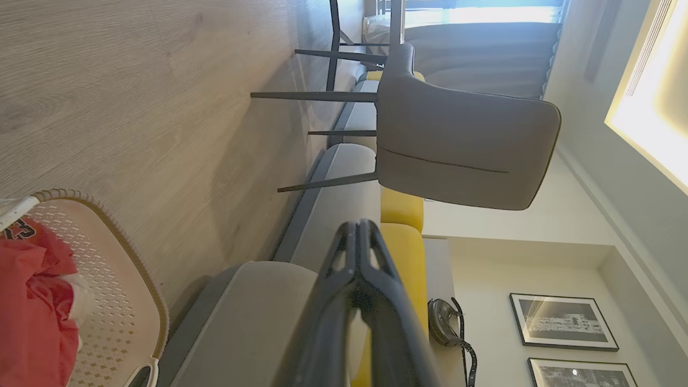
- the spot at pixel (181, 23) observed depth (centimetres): 71.5
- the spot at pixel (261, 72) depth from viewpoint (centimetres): 110.3
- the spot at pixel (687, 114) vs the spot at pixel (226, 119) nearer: spot at pixel (226, 119)
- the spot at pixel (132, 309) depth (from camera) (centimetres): 47.4
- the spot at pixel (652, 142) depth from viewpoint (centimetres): 205.0
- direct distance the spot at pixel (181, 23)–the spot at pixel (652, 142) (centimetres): 292.3
